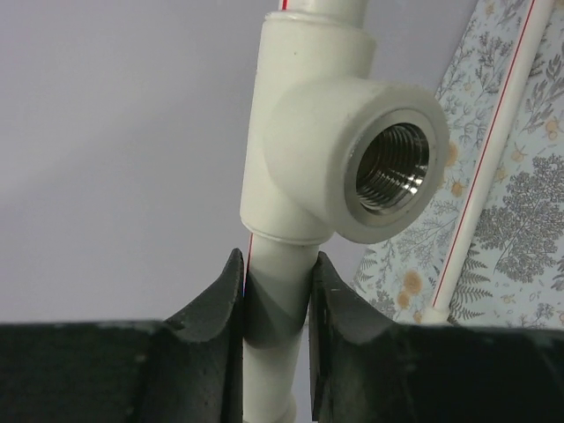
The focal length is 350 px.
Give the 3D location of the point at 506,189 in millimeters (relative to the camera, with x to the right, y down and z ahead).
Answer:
(275, -29, 430)

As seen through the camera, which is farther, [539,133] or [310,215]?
[539,133]

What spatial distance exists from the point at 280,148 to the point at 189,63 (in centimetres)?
34.3

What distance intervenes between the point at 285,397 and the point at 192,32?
14.55 inches

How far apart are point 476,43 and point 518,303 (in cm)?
34.4

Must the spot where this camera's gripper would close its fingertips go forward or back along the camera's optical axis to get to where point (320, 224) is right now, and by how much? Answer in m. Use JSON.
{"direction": "back", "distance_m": 0.036}

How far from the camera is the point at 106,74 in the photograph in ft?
1.191

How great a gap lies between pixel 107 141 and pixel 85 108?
0.134ft

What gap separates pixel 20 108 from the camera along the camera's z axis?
35.1 centimetres

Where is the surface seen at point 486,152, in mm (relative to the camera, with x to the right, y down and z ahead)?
(263, -80, 453)

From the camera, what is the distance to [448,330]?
3.4 centimetres

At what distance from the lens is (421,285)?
557 millimetres

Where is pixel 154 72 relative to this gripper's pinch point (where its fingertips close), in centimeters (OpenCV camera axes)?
(-14.4, -17.4, 22.9)

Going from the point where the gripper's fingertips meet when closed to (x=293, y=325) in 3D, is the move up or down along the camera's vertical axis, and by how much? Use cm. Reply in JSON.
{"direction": "down", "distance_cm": 2.2}

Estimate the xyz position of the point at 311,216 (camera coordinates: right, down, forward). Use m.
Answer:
(0.008, 0.001, 0.111)

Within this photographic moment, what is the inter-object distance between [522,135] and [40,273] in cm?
63.4

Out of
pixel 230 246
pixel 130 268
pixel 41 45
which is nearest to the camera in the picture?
pixel 41 45

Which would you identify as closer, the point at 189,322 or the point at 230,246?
the point at 189,322

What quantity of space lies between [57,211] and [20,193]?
42 mm

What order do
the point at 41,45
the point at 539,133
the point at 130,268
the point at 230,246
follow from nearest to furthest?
1. the point at 41,45
2. the point at 539,133
3. the point at 130,268
4. the point at 230,246

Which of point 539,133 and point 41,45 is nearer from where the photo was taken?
point 41,45

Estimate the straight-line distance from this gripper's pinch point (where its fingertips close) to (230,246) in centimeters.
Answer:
40.7

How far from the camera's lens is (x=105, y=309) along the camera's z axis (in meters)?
0.518

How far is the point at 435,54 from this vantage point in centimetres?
49.0

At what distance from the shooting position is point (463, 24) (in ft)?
1.571

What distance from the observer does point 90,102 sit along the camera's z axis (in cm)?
37.1

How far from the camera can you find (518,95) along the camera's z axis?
0.414 metres
